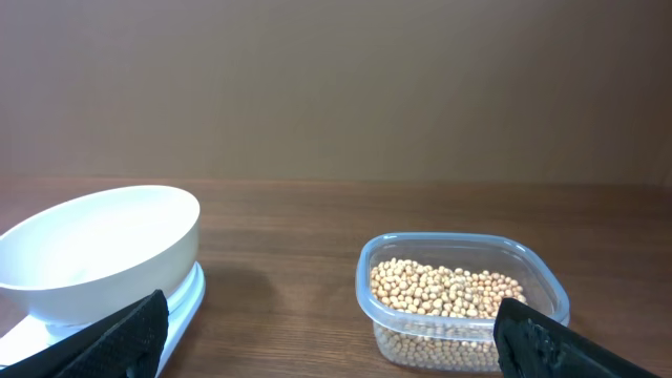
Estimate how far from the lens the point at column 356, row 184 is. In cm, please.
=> Somewhere near 62.5 centimetres.
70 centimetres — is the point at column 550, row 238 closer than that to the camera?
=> Yes.
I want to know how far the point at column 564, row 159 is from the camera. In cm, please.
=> It's about 58.7 centimetres away.
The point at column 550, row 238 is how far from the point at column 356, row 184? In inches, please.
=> I'd say 12.3 inches.
